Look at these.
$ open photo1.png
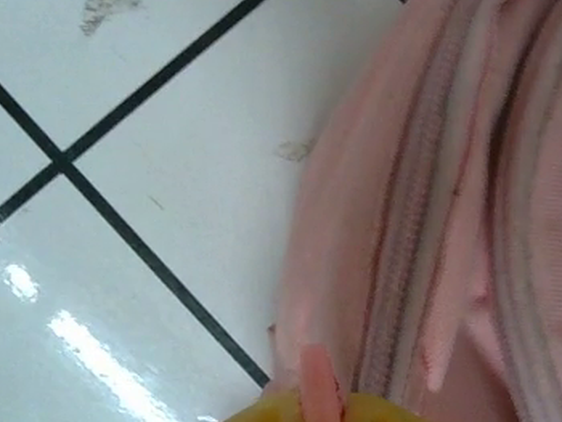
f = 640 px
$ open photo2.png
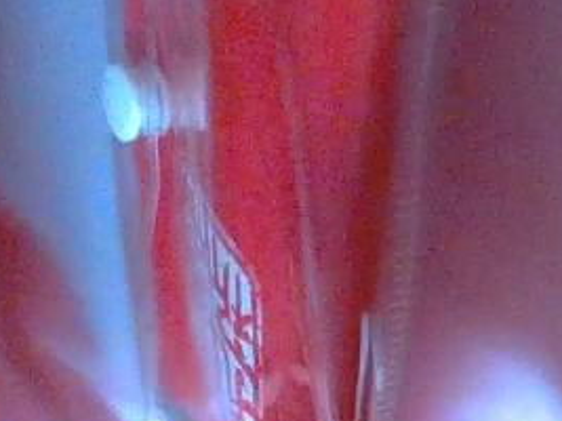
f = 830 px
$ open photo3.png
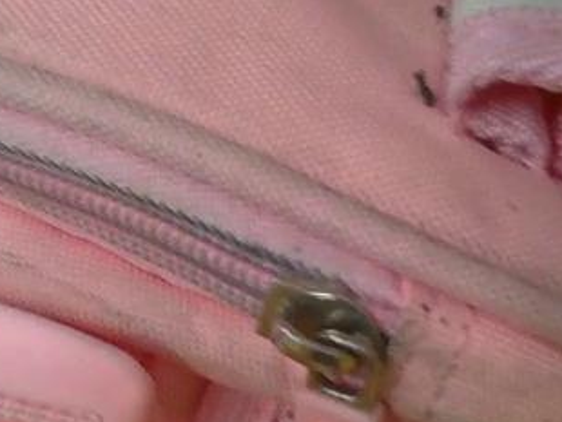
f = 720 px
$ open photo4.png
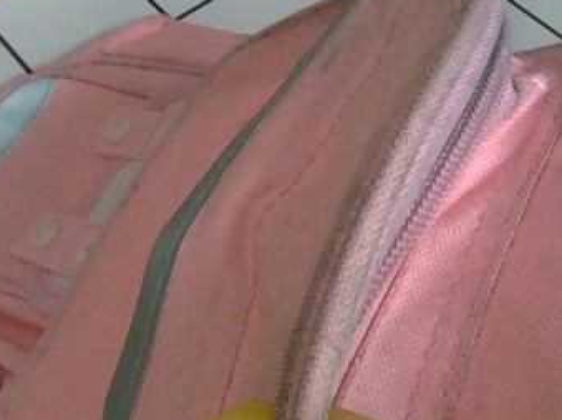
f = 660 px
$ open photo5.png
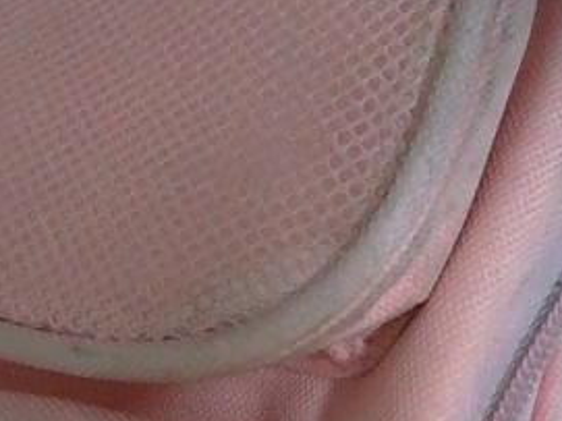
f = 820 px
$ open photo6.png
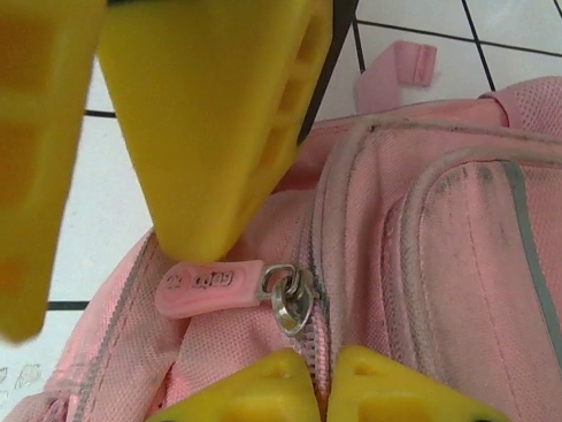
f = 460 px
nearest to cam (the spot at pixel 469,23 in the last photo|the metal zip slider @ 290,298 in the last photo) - The metal zip slider @ 290,298 in the last photo
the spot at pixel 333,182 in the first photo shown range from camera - 0.16m
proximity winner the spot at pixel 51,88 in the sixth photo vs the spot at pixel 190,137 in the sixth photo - The spot at pixel 51,88 in the sixth photo
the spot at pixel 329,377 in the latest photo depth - 0.08m
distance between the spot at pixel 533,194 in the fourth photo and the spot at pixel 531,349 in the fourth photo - 0.03m
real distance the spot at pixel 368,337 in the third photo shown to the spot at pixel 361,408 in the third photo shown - 0.01m
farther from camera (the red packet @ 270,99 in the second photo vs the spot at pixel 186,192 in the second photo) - The spot at pixel 186,192 in the second photo
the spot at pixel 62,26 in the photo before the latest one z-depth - 0.12m
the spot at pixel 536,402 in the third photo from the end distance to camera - 0.10m
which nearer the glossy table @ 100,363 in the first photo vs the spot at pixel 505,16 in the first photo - The spot at pixel 505,16 in the first photo
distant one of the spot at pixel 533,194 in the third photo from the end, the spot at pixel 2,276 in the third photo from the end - The spot at pixel 2,276 in the third photo from the end
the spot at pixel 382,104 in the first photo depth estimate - 0.16m
